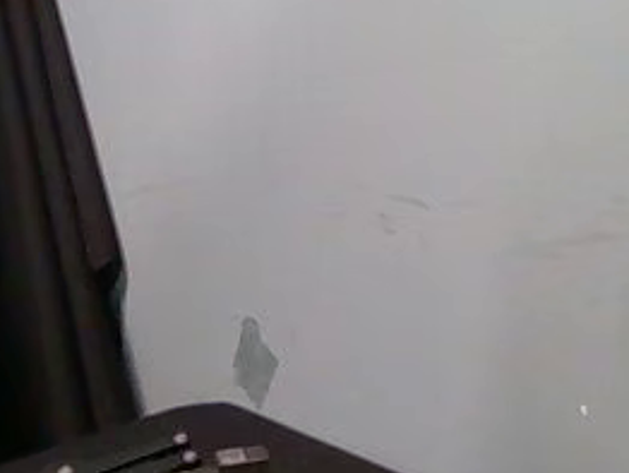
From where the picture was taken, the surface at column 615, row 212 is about 18.0 inches away.
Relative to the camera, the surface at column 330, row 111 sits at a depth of 24.7 inches.
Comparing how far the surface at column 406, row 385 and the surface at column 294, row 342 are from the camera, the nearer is the surface at column 406, row 385.
